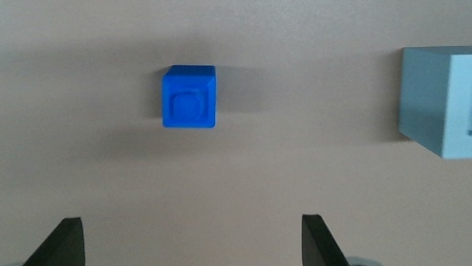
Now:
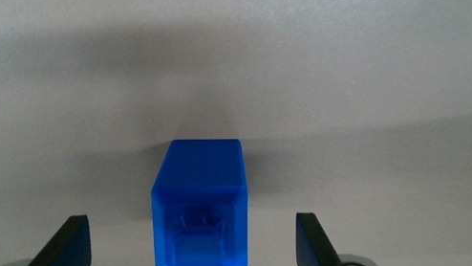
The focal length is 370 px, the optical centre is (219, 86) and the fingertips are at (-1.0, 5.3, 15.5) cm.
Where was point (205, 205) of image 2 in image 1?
[192, 85]
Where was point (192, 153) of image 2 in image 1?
[185, 68]
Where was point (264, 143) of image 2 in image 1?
[230, 68]
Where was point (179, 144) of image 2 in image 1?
[176, 66]
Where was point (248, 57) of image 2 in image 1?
[222, 14]
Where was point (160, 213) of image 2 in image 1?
[167, 89]
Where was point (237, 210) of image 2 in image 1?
[209, 86]
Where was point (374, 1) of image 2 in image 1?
out of view
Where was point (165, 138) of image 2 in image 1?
[167, 63]
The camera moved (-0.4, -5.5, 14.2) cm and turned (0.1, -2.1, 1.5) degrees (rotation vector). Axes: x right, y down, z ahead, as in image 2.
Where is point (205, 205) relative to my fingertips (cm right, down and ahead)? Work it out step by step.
Same point in image 1: (192, 85)
Lens distortion: small
Without the rotation = (192, 85) rotated by (-0.1, 2.1, -1.5) degrees = (206, 86)
Parallax in y = 86 − 205 = -119 px
Pixels from centre = 86 − 86 = 0 px
Depth = (focal length × move down − pixels from centre × move ahead) ÷ parallax = (370 × (-5.5) − 0 × 14.2) ÷ (-119) = (-2035 − 0) ÷ (-119) = -2035 ÷ (-119) = 17.1 cm
Right of the camera = (x − centre x) × depth ÷ focal length = (205 − 219) × 17.1 ÷ 370 = -0.6 cm
Down from the camera = (y − centre y) × depth ÷ focal length = (205 − 86) × 17.1 ÷ 370 = 5.5 cm
Offset = (right, down, depth) − fingertips = (-0.6, 5.5, 17.1) − (-1.0, 5.3, 15.5) = (0.4, 0.2, 1.6) cm
Between the fingers? no
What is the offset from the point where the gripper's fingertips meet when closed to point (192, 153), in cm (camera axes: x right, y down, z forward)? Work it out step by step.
Same point in image 1: (185, 68)
Lens distortion: small
Without the rotation = (185, 68) rotated by (-0.1, 2.1, -1.5) degrees = (198, 69)
Parallax in y = 69 − 153 = -84 px
Pixels from centre = 69 − 86 = -17 px
Depth = (focal length × move down − pixels from centre × move ahead) ÷ parallax = (370 × (-5.5) − (-17) × 14.2) ÷ (-84) = (-2035 − (-241.4)) ÷ (-84) = -1793.6 ÷ (-84) = 21.4 cm
Right of the camera = (x − centre x) × depth ÷ focal length = (192 − 219) × 21.4 ÷ 370 = -1.6 cm
Down from the camera = (y − centre y) × depth ÷ focal length = (153 − 86) × 21.4 ÷ 370 = 3.9 cm
Offset = (right, down, depth) − fingertips = (-1.6, 3.9, 21.4) − (-1.0, 5.3, 15.5) = (-0.6, -1.4, 5.9) cm
Between the fingers? no
